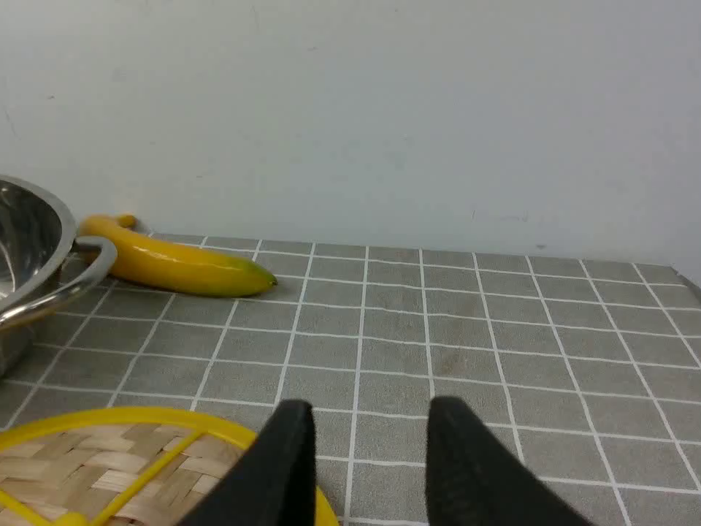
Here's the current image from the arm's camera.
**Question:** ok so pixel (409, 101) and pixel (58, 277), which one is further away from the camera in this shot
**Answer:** pixel (409, 101)

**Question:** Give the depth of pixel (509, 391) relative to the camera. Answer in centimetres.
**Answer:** 42.0

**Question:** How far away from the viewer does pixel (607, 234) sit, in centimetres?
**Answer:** 59.5

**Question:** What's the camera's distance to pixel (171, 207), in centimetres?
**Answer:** 59.0

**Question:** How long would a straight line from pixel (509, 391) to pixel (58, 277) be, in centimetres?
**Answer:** 28.4

